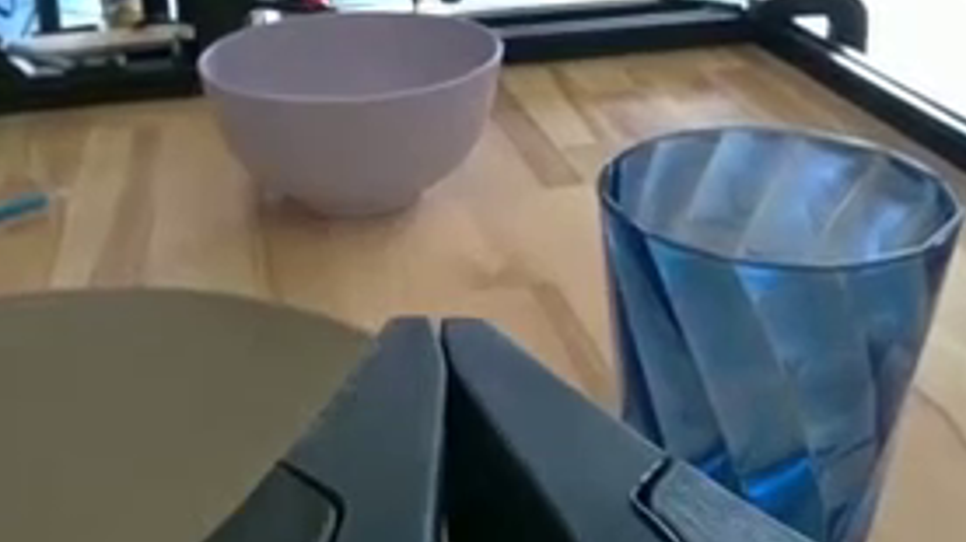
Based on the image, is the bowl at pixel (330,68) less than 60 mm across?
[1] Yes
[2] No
2
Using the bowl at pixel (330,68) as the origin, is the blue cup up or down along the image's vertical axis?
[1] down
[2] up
1
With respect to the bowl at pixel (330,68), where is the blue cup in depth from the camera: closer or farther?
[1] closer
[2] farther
1
